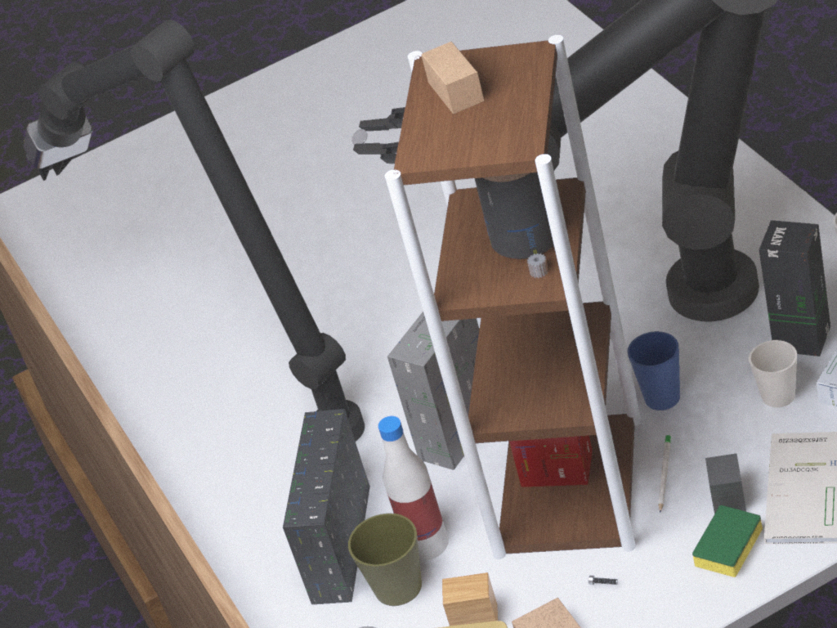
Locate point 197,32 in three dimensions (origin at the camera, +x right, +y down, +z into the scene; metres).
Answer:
(-0.551, -0.701, 5.333)

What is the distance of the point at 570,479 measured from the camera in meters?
2.89

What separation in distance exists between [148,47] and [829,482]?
41.23 inches

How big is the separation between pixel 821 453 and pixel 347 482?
0.63 metres

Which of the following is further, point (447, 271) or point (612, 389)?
point (612, 389)

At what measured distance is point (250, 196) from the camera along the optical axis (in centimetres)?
285.2

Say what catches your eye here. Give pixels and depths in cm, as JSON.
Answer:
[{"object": "cup", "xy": [388, 557], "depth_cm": 285.7}]

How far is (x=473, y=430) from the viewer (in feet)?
8.89

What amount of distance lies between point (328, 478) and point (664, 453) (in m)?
0.47

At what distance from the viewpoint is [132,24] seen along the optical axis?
542.4 centimetres

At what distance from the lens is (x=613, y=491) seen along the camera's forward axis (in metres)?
2.74

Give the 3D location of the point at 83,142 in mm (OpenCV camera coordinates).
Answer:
(-482, -246, 3083)

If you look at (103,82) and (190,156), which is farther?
(190,156)

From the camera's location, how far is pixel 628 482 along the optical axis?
2879 millimetres

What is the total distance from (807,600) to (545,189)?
4.684 feet

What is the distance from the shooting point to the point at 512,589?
280.4 centimetres

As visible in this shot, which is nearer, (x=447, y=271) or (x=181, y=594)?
(x=447, y=271)

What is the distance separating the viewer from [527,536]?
9.338ft
